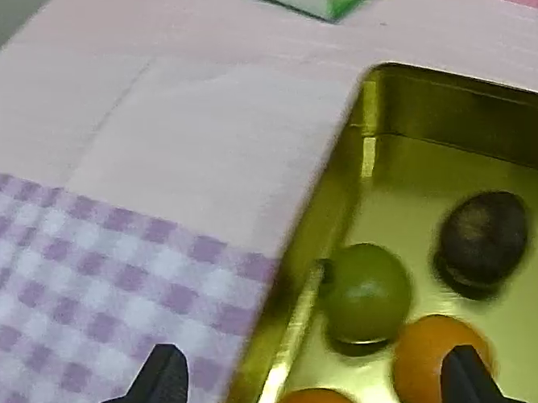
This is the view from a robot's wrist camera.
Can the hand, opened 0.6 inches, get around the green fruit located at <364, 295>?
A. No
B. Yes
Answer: A. No
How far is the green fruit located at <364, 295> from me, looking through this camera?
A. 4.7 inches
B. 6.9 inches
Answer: B. 6.9 inches
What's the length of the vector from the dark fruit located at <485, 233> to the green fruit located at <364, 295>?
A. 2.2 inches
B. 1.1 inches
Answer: A. 2.2 inches
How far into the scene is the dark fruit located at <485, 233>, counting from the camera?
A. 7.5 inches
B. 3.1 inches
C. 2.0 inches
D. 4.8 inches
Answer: A. 7.5 inches
